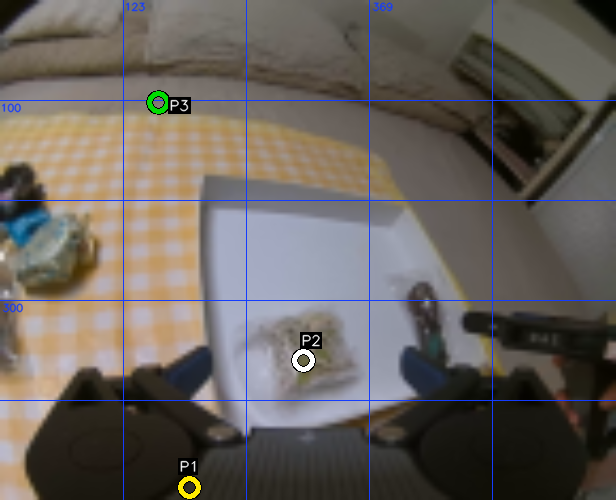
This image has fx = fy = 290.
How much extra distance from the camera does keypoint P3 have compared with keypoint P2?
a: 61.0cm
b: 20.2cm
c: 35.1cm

b

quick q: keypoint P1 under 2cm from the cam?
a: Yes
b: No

b

